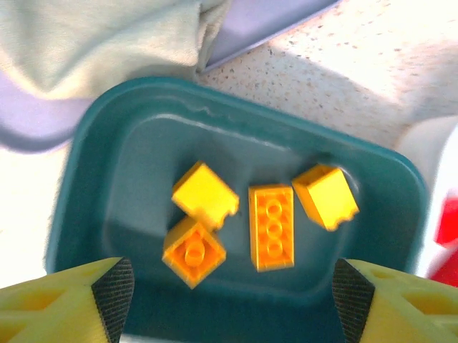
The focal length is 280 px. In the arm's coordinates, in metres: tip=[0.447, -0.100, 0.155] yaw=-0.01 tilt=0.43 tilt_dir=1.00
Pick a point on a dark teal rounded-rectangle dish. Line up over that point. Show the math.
Dark teal rounded-rectangle dish: at (89, 179)
Going straight down, the gripper lands at: (197, 202)
Error right in the picture: about -0.070 m
Error up in the picture: about 0.018 m
Picture right, in the arm's axes = (cos(yaw), sin(yaw)) = (cos(-0.01), sin(-0.01)) = (1.000, -0.010)
Picture up, in the arm's axes = (-sin(yaw), cos(yaw)) = (0.010, 1.000)
Move = error right * picture right + error up * picture up = -0.070 * (1.000, -0.010) + 0.018 * (0.010, 1.000) = (-0.070, 0.019) m
Target = tip + move = (0.447, -0.100) + (-0.070, 0.019) = (0.377, -0.081) m
Distance to move = sqrt((-0.070)^2 + 0.019^2) = 0.073 m
Lined up before the move (within 0.02 m)? 0.073 >= 0.02, so no
